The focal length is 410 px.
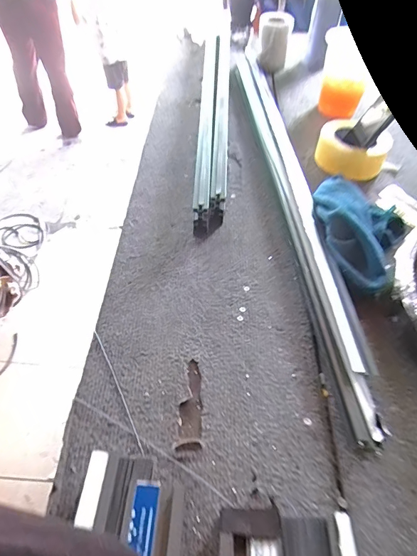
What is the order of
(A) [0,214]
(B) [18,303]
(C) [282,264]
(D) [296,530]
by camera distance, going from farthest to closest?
(A) [0,214], (B) [18,303], (C) [282,264], (D) [296,530]

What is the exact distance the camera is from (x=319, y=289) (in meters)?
0.494

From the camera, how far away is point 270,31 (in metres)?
0.933

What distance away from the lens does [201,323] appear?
491 millimetres

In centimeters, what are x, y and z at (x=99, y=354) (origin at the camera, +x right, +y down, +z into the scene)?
(-12.2, 8.6, 46.1)

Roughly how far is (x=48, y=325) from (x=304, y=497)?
1.741 meters

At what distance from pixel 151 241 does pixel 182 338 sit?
16.8 cm

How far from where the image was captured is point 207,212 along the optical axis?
576mm

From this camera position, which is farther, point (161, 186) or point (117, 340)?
point (161, 186)

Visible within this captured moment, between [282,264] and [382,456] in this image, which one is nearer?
[382,456]

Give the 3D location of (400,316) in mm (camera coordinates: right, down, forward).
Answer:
(231, 47, 495)

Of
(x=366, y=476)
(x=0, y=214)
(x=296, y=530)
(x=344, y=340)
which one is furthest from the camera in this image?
(x=0, y=214)

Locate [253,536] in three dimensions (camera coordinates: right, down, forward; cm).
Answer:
(3.6, 20.5, 32.6)

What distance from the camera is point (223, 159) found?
0.649 metres

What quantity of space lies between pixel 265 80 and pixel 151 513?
883 millimetres

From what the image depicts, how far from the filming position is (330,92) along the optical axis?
32.43 inches

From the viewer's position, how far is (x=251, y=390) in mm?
435

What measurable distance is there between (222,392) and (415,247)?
0.314 m

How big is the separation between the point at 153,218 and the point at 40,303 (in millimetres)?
1475

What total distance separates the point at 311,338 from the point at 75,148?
2.590 meters

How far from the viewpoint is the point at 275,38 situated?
94.0 cm

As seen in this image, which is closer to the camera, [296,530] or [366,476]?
[296,530]

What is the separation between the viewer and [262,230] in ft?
1.980
